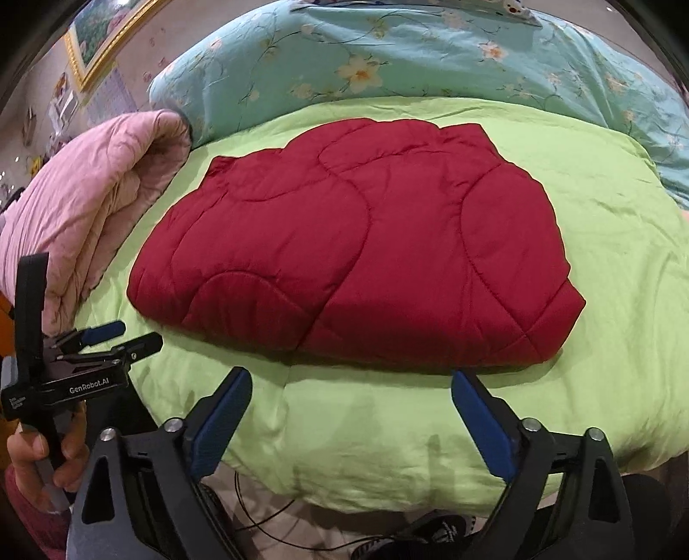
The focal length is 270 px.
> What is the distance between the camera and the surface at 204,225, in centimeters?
23.2 centimeters
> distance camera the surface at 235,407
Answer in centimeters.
9.4 centimeters
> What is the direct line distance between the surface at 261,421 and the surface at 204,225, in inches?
7.9 inches
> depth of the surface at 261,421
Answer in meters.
0.220 meters
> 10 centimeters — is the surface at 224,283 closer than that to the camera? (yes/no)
no
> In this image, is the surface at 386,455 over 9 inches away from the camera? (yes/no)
no
